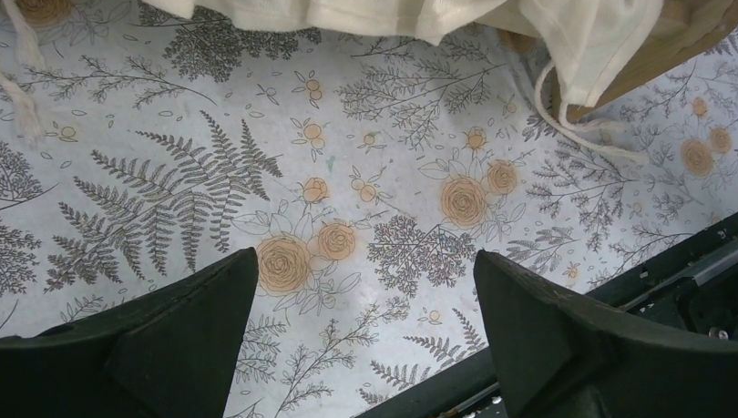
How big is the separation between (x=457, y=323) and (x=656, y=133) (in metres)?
0.275

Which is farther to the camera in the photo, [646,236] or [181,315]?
[646,236]

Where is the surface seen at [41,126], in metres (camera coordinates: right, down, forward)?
(-0.207, -0.052, 0.247)

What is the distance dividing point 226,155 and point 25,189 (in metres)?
0.119

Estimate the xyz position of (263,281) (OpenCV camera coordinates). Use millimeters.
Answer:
(-70, 49, 262)

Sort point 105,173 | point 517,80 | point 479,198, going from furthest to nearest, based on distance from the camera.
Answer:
point 517,80 → point 479,198 → point 105,173

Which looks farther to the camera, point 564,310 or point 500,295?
point 500,295

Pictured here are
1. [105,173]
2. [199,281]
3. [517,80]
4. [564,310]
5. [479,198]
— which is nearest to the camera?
[564,310]

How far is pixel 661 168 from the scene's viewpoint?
1.196 ft

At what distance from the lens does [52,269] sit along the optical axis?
23.5 centimetres

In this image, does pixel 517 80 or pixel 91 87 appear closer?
pixel 91 87

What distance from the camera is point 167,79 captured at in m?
0.270

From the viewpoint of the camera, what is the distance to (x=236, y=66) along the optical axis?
284mm

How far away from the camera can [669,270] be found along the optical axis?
357 mm

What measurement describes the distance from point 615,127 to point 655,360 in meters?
0.371

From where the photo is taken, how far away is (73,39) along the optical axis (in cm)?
26.0

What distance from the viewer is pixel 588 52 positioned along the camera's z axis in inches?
8.59

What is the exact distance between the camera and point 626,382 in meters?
0.061

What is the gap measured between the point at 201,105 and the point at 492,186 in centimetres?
22.8

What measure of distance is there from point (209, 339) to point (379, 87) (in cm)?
24.6

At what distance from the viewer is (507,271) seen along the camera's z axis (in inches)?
4.57

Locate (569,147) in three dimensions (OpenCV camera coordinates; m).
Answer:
(0.178, -0.055, 0.343)

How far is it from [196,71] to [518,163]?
26.0 cm
